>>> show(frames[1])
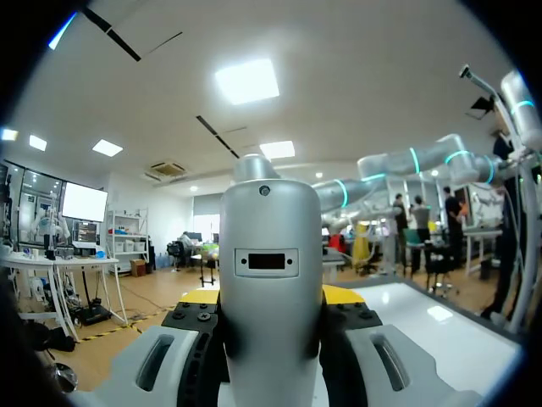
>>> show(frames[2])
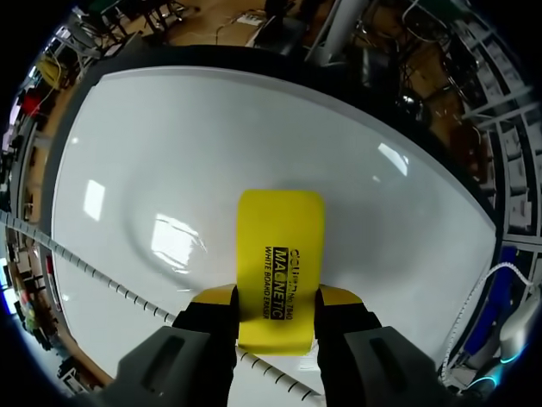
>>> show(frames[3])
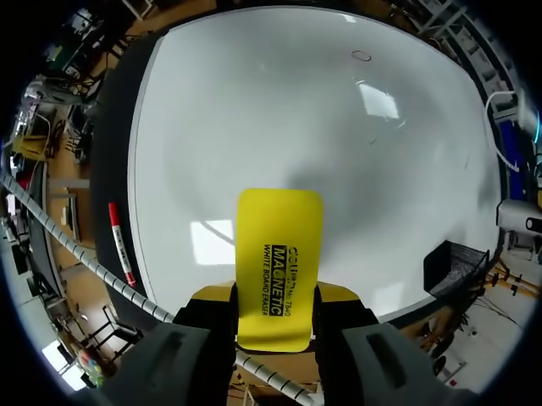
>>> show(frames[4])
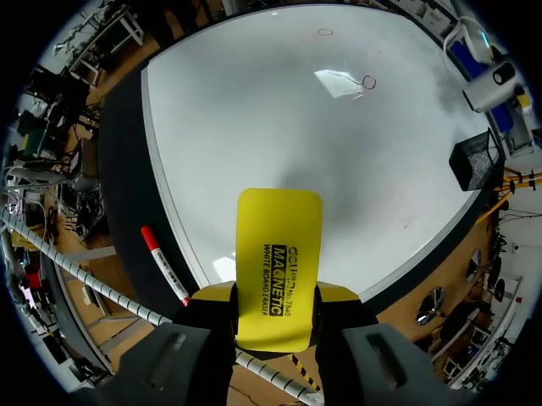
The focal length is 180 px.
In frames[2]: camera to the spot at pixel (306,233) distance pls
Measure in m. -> 0.090 m
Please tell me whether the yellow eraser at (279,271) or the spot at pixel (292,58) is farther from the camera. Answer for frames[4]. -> The spot at pixel (292,58)
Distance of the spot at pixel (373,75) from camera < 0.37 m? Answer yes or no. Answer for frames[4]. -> Yes
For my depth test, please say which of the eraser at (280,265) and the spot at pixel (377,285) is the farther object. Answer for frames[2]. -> The spot at pixel (377,285)
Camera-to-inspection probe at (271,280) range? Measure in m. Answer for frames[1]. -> 0.069 m
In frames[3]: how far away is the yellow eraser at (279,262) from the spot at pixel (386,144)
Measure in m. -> 0.206 m
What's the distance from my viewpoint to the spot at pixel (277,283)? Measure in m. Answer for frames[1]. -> 0.069 m
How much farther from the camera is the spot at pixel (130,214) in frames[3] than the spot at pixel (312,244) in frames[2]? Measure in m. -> 0.113 m
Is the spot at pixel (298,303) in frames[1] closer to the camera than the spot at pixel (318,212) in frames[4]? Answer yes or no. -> Yes
